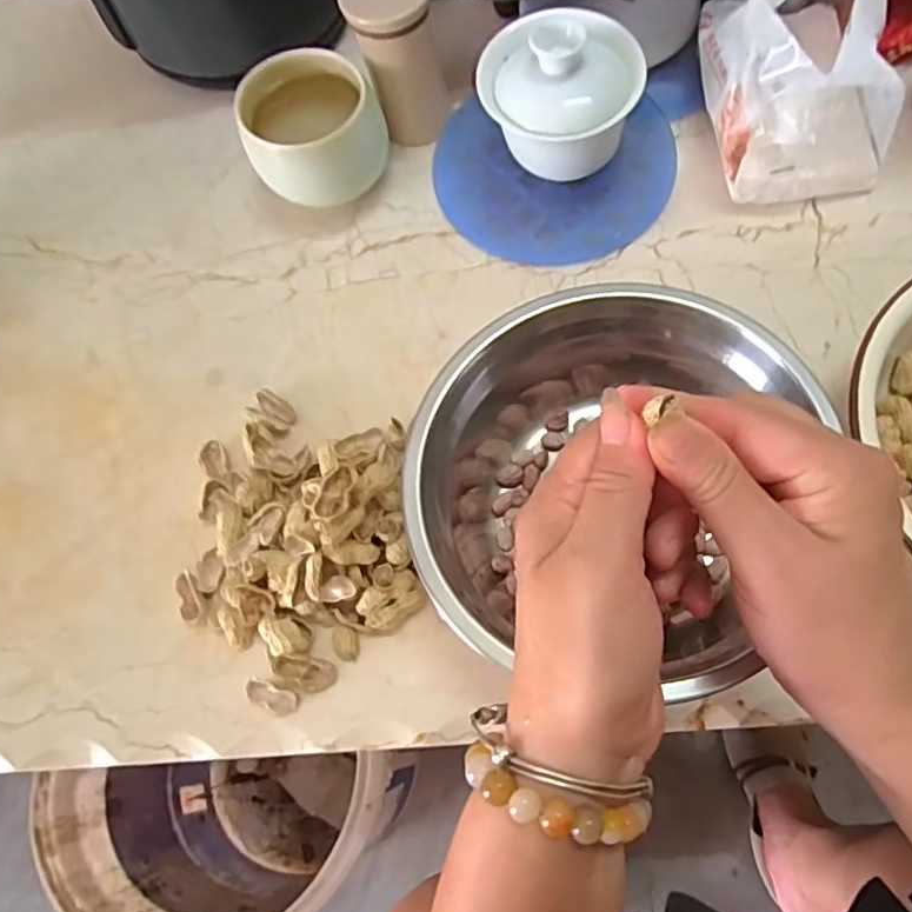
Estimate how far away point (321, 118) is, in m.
0.374
